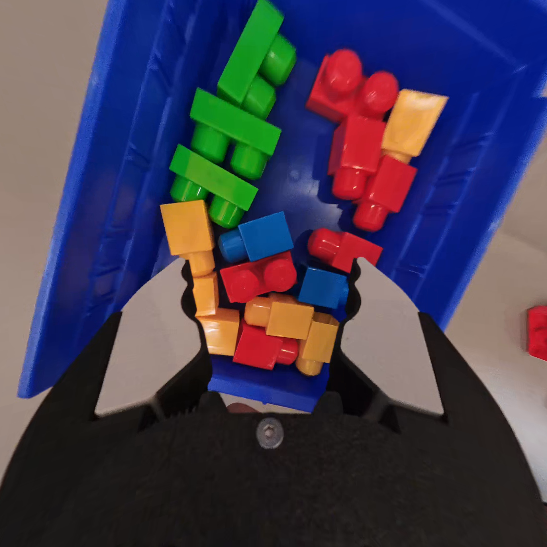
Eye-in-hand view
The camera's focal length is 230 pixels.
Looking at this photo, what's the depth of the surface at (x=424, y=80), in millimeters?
172 millimeters or so.
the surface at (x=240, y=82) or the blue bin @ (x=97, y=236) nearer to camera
The nearer one is the blue bin @ (x=97, y=236).
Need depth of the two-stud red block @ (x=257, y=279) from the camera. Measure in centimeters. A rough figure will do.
I'd say 19 centimeters.
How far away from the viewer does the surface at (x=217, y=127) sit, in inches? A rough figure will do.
Around 6 inches.
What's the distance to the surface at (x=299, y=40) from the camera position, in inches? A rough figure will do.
The camera is 7 inches from the surface at (x=299, y=40).
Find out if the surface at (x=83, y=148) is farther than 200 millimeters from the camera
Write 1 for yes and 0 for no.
0
